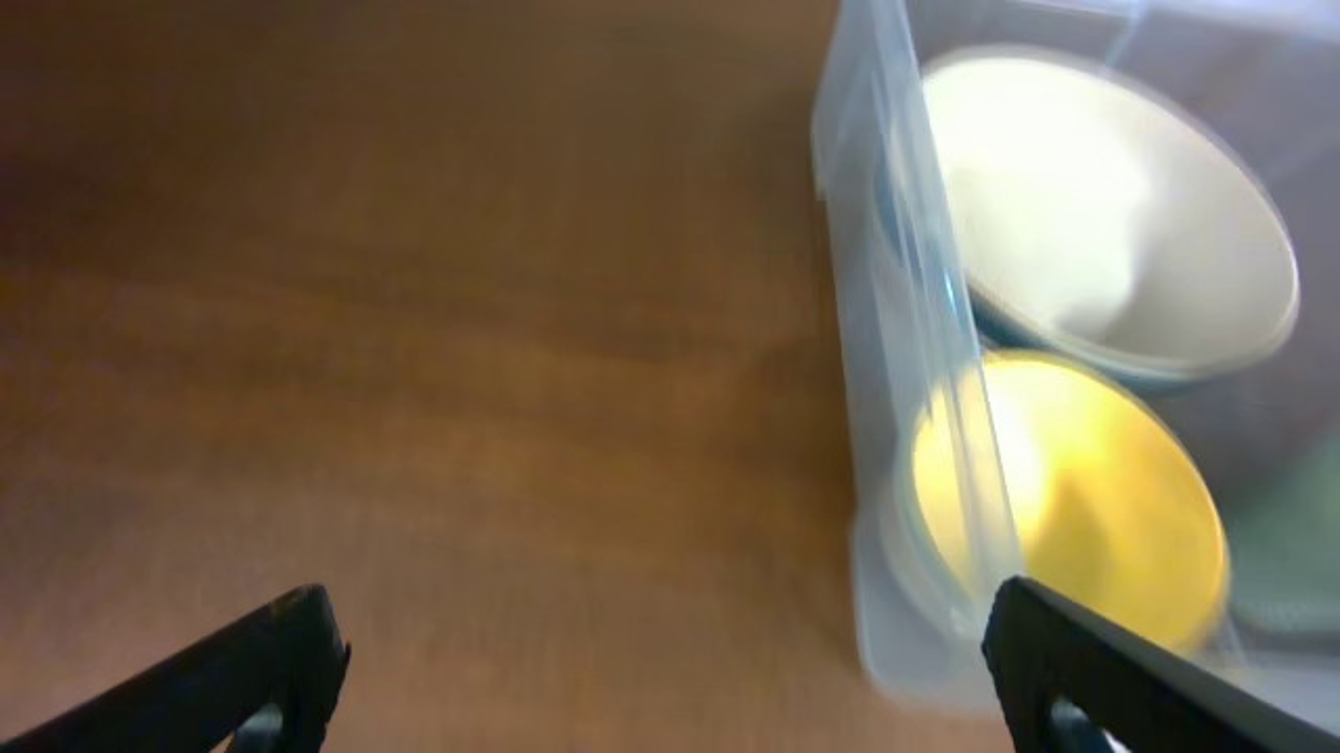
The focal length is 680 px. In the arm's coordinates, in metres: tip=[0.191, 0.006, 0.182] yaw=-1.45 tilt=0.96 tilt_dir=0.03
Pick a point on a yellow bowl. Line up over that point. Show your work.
Yellow bowl: pixel (1119, 530)
Where the gripper would land: (605, 700)
Offset right in the image ≈ 0.221 m
Offset up in the image ≈ 0.070 m
Image right, in the arm's axes = (cos(yaw), sin(yaw)) = (cos(-1.45), sin(-1.45)) = (0.121, -0.993)
Image up, in the arm's axes = (-sin(yaw), cos(yaw)) = (0.993, 0.121)
Move = offset right * image right + offset up * image up = 0.221 * (0.121, -0.993) + 0.070 * (0.993, 0.121) = (0.096, -0.211) m
Goal = tip + move = (0.191, 0.006) + (0.096, -0.211) = (0.287, -0.205) m
Distance to move = sqrt(0.096^2 + (-0.211)^2) = 0.232 m
Lined up to begin with (within 0.02 m)? 0.232 >= 0.02, so no
